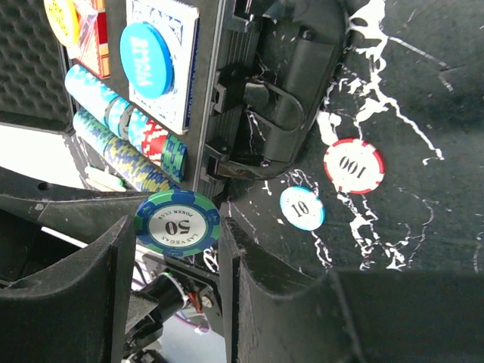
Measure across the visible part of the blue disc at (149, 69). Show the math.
Actual size ~ 4.7 cm
Opposite edges: (134, 24), (158, 96)
Size in pixels = sqrt((158 - 134)**2 + (96 - 24)**2) = 76 px
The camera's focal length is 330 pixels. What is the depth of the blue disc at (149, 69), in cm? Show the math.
Distance = focal length * actual size / size in pixels = 330 * 4.7 / 76 = 20.4 cm
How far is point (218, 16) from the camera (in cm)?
18.4
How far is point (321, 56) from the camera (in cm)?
18.7
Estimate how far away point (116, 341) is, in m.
0.095
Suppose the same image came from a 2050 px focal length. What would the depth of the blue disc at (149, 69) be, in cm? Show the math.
Distance = focal length * actual size / size in pixels = 2050 * 4.7 / 76 = 126.8 cm
